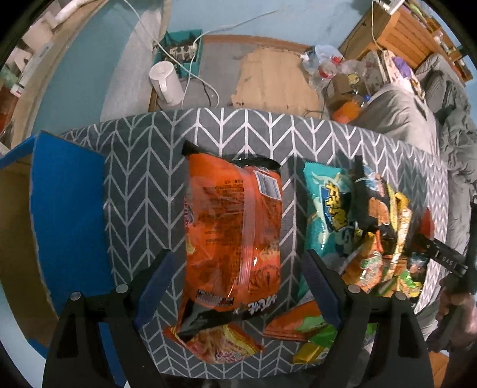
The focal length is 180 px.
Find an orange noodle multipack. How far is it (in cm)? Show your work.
Pixel: (232, 203)
Edges: (185, 241), (279, 245)
Apparent span = √((279 − 185)² + (245 − 241)²) = 94 px
Physical span ≈ 7.4 cm
Distance from the camera = focal length × physical span / apparent span = 180 × 7.4 / 94 = 14.2 cm
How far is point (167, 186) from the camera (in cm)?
18.8
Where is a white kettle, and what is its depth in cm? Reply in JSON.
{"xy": [164, 80], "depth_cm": 62.7}
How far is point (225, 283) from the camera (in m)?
0.121
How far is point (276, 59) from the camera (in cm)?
91.8
